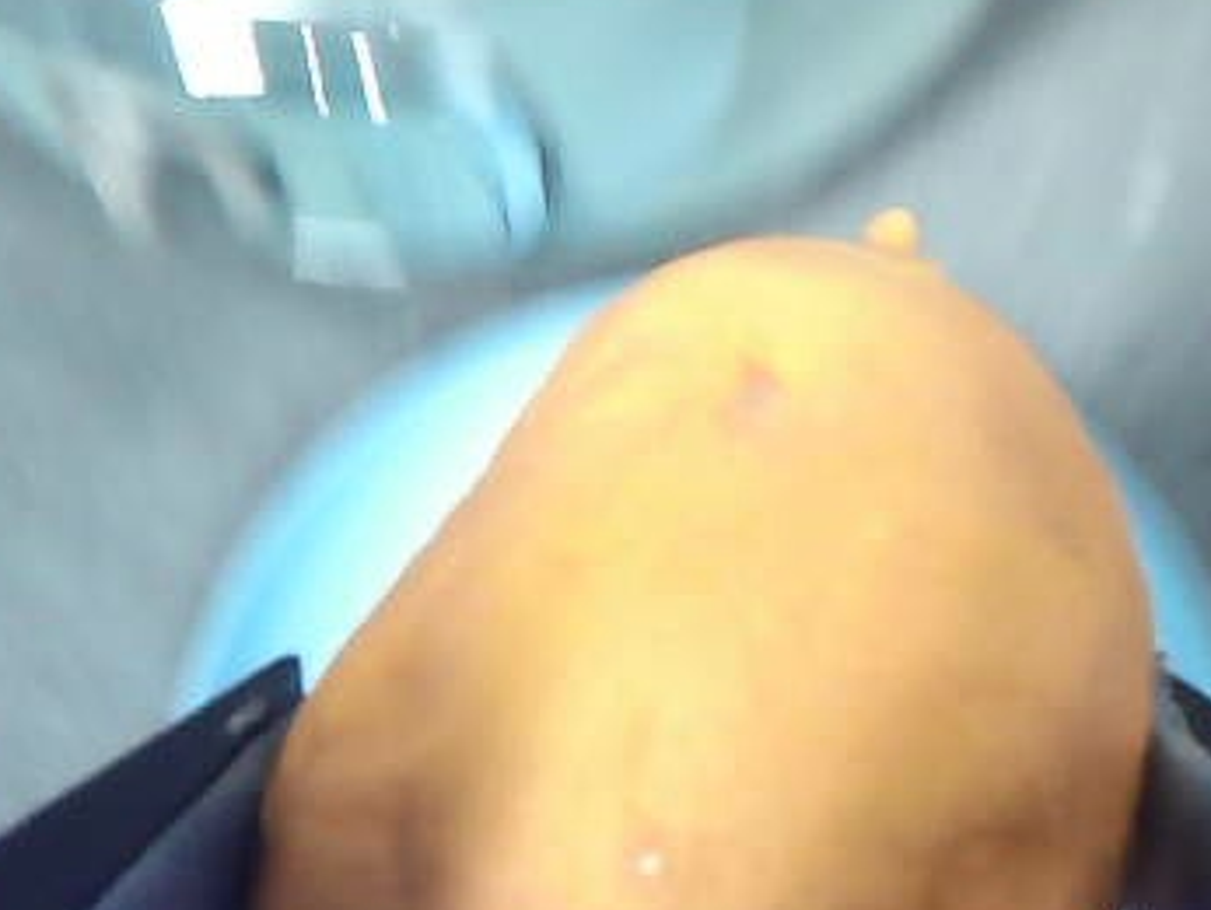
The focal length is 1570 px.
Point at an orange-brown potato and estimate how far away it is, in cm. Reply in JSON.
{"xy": [715, 782], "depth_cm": 9.0}
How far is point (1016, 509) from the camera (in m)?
0.106
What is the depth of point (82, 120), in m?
0.271
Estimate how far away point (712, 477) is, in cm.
10.1
